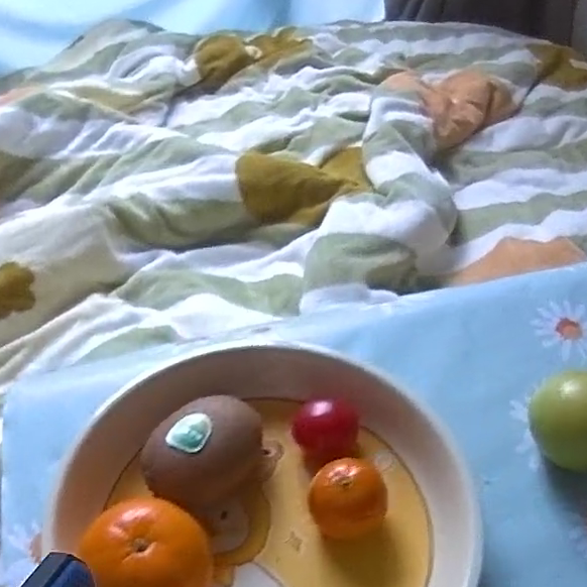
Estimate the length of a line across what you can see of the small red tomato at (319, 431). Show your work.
Actual size ≈ 3.3 cm
Edges: (291, 431), (358, 431)
Apparent size = 358 - 291 = 67 px
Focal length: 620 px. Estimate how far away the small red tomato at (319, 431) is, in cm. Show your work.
Distance = focal length * actual size / apparent size = 620 * 3.3 / 67 = 30.5 cm
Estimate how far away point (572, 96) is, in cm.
99.0
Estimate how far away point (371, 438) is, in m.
0.33
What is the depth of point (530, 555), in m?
0.30
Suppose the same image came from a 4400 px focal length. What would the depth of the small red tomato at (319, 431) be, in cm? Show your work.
Distance = focal length * actual size / apparent size = 4400 * 3.3 / 67 = 216.7 cm
